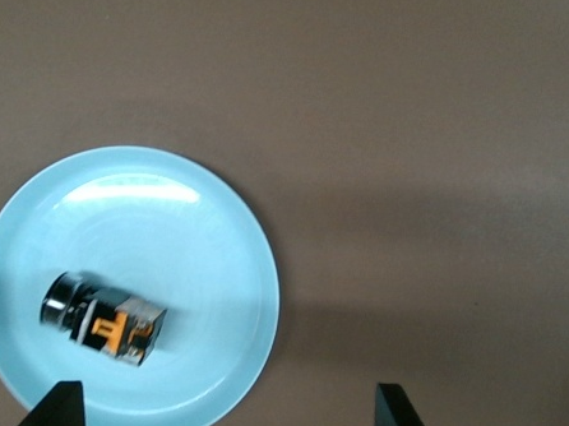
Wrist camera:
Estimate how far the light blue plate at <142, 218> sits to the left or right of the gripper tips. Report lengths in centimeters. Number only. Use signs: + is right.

-6.4

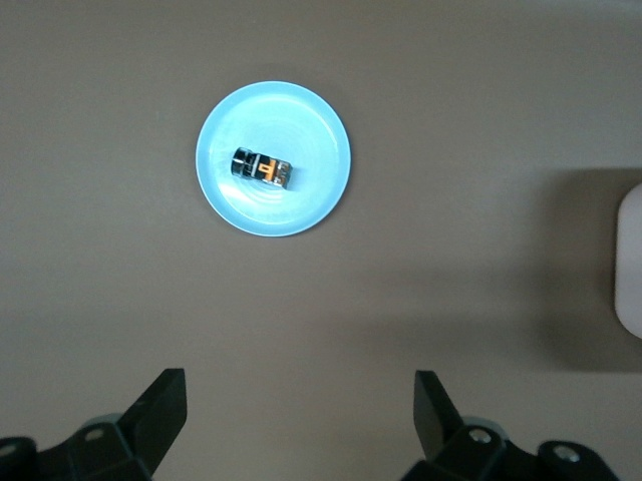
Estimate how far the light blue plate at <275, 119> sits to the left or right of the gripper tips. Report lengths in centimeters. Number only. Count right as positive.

-5.0

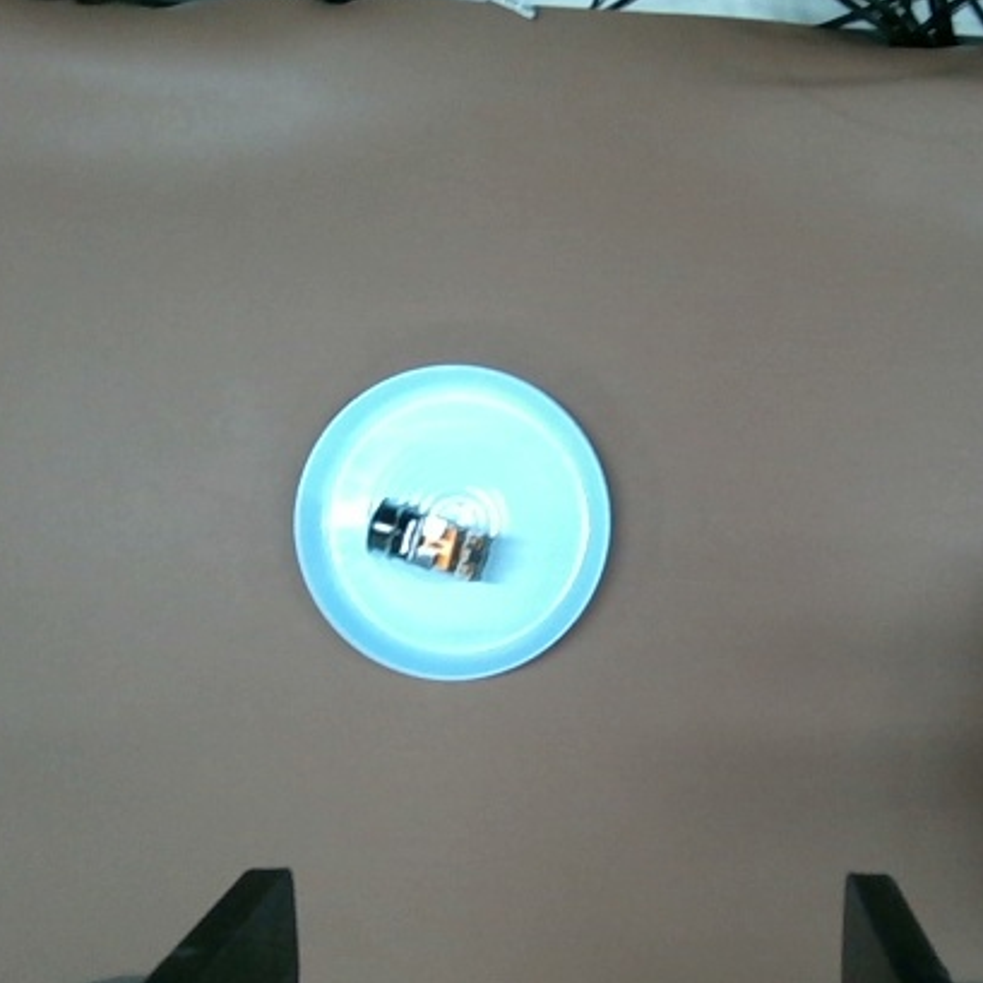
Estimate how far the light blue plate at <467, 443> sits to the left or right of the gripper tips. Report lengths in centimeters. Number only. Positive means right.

-8.7

